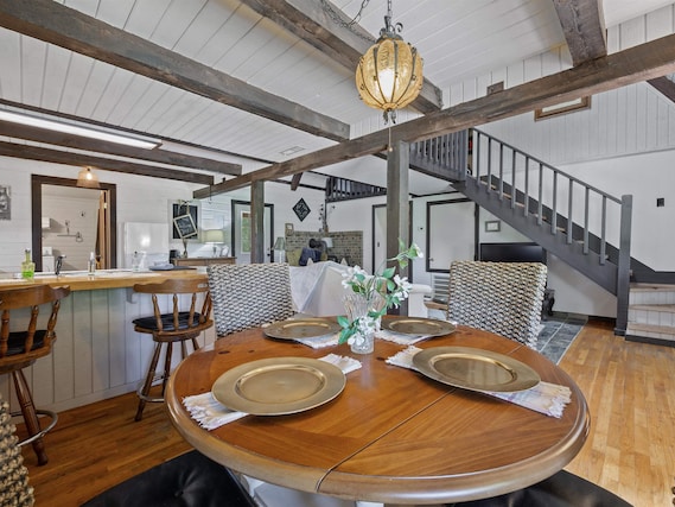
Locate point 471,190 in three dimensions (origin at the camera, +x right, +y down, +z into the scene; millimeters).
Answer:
(2208, -1037, 5314)

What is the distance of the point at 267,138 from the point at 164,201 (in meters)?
3.00

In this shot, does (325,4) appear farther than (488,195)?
No

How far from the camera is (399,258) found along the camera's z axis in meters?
1.08

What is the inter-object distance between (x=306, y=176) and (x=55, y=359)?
548cm

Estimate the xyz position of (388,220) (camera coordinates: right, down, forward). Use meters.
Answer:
(0.51, -0.33, 3.24)

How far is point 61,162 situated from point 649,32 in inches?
246

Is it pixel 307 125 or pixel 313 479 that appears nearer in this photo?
pixel 313 479

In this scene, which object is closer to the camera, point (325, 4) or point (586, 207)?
point (325, 4)

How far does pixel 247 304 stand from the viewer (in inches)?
69.6

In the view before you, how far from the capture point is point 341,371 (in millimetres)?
913

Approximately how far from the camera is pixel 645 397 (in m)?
2.39

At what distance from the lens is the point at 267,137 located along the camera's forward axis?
13.0ft

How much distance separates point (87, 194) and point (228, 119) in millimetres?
5039

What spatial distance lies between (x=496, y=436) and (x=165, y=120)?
395 centimetres

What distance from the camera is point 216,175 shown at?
238 inches

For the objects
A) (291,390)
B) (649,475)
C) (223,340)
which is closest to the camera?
(291,390)

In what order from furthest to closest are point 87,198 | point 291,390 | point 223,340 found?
point 87,198 → point 223,340 → point 291,390

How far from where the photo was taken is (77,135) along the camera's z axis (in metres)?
3.96

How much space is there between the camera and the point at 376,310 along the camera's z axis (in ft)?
3.80

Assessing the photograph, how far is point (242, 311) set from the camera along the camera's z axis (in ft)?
5.72

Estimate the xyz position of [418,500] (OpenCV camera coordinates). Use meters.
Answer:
(0.13, 0.40, 0.52)

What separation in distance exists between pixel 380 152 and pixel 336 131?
53cm
